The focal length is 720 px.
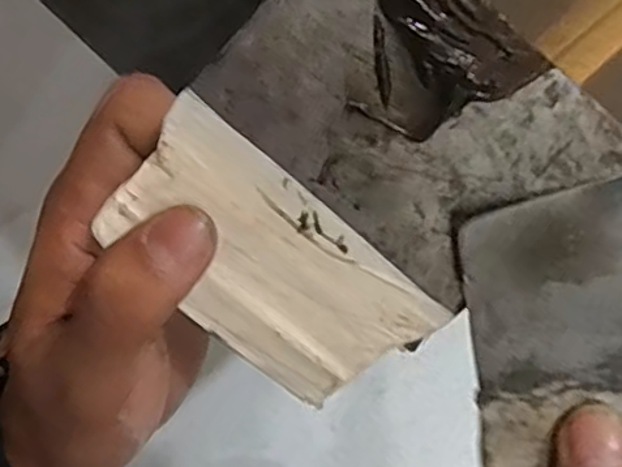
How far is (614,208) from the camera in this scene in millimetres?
185

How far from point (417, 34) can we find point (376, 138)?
0.027 m

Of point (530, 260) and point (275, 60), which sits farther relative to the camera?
point (530, 260)

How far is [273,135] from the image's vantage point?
6.75 inches

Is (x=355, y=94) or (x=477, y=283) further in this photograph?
(x=477, y=283)

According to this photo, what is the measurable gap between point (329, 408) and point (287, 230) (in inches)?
33.92

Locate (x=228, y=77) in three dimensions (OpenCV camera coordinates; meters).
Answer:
(-0.019, -0.036, 0.163)

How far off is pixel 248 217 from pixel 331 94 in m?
0.037

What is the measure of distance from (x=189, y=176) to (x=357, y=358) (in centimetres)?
6.6

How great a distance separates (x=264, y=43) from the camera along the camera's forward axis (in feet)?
0.522

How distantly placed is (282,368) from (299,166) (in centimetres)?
6.0

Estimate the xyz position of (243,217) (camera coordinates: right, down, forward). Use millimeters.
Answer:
(-17, -5, 181)

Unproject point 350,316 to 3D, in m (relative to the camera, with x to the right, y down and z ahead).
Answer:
(0.009, 0.020, 0.197)

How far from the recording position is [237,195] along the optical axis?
179mm

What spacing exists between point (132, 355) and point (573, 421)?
0.365ft

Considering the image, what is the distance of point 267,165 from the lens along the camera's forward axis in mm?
175

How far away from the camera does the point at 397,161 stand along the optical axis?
0.175 metres

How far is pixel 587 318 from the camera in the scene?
0.197m

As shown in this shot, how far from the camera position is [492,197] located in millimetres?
181

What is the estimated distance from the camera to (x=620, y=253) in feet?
0.622
